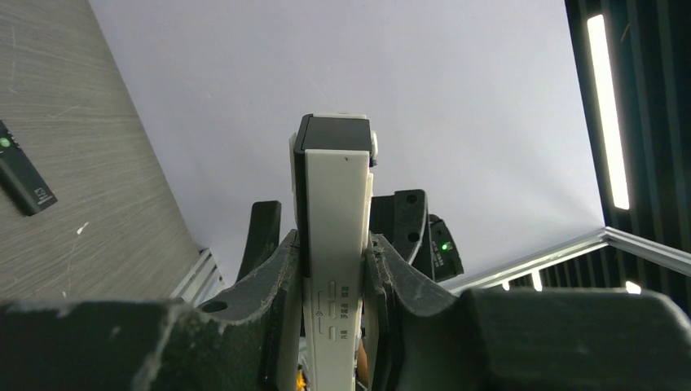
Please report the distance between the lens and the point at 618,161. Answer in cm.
215.7cm
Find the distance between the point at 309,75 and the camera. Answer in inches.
28.5in
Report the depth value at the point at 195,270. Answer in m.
0.675m
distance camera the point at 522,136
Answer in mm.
806mm
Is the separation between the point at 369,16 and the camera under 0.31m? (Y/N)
N
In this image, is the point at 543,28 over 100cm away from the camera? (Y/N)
N
